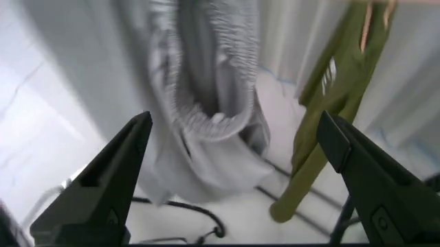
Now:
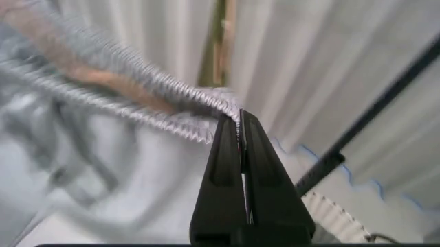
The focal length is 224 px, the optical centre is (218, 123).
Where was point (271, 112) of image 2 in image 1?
[383, 97]
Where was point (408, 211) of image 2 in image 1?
out of view
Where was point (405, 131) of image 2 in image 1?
out of view
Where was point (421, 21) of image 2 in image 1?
out of view
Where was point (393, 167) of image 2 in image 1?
out of view
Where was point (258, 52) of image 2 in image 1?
hidden
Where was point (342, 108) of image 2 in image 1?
out of view
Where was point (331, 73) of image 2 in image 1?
out of view
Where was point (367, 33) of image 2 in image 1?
out of view
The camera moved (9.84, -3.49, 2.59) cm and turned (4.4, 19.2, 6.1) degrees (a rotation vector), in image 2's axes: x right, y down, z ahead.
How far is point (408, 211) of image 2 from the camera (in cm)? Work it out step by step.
In image 1: out of view, so can't triangulate
Depth by eye: about 132.2 cm
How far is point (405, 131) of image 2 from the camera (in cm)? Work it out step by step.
In image 1: out of view, so can't triangulate
Depth by eye: about 101.2 cm
